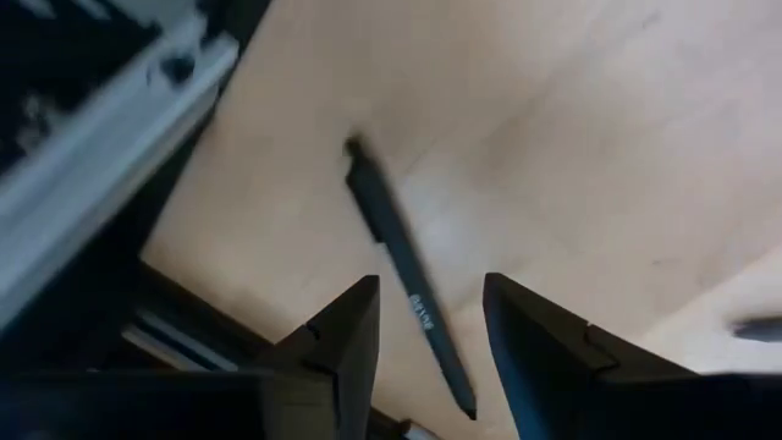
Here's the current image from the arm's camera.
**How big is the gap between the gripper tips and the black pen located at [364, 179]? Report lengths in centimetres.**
5.4 cm

